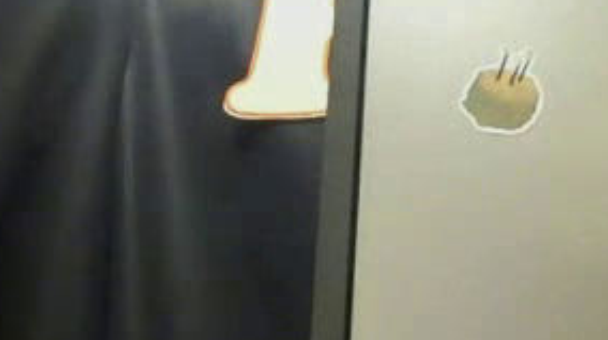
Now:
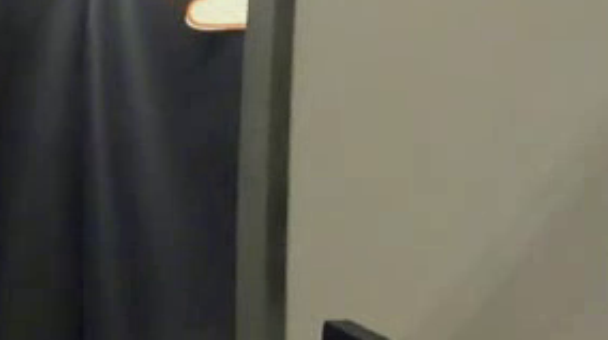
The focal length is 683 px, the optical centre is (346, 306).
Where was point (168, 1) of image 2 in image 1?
[206, 84]
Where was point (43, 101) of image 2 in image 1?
[75, 181]
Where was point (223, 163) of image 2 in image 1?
[258, 256]
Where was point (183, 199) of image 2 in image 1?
[214, 291]
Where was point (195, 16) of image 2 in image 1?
[234, 102]
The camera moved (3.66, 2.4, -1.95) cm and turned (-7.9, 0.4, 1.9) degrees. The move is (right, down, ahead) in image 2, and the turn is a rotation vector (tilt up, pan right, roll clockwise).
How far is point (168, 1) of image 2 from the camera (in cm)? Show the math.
Same point in image 1: (206, 84)
Lens distortion: too large to triangulate
Depth by eye ≈ 83.3 cm
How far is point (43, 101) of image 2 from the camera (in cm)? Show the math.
Same point in image 1: (75, 181)
Lens distortion: too large to triangulate
Depth by eye ≈ 79.9 cm
